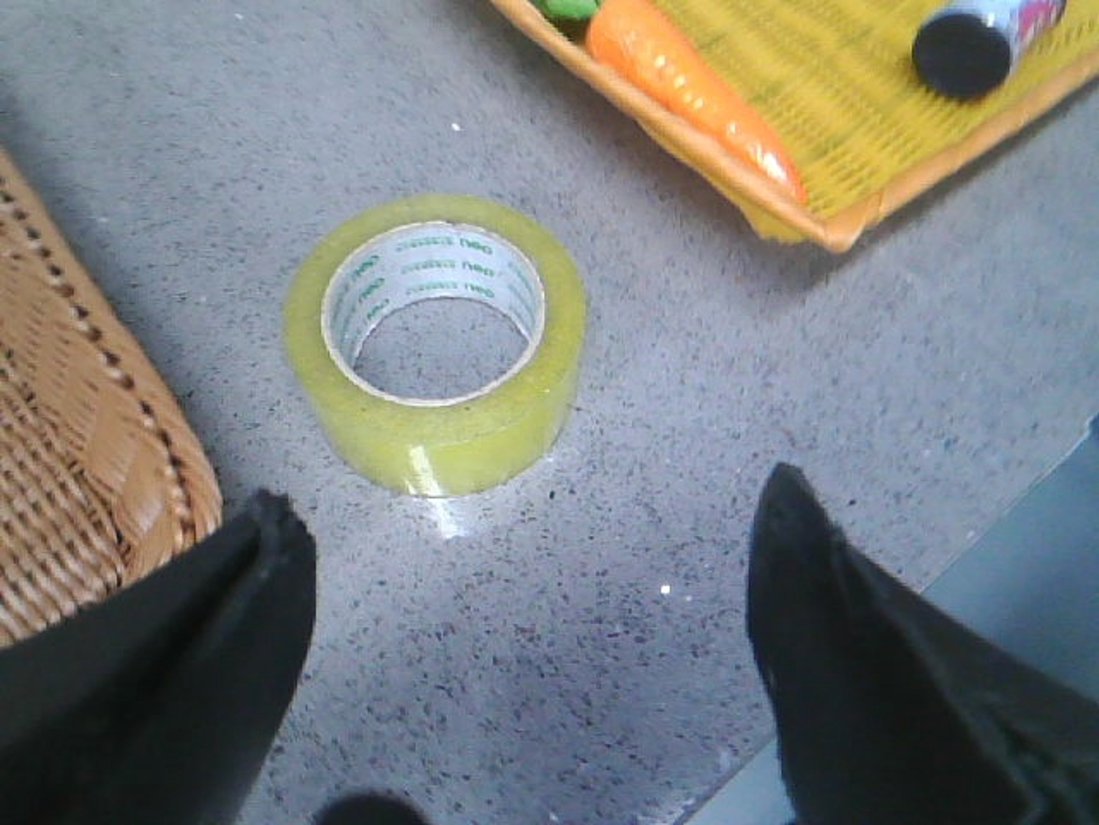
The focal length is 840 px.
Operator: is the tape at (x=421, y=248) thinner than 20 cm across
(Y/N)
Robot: Y
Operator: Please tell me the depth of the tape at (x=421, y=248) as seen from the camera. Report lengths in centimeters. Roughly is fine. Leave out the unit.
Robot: 34
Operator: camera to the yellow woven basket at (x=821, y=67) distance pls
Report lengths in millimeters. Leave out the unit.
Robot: 437
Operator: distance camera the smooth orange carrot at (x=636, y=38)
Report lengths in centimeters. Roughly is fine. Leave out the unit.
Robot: 40
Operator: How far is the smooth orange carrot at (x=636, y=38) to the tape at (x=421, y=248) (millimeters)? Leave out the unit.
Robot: 151
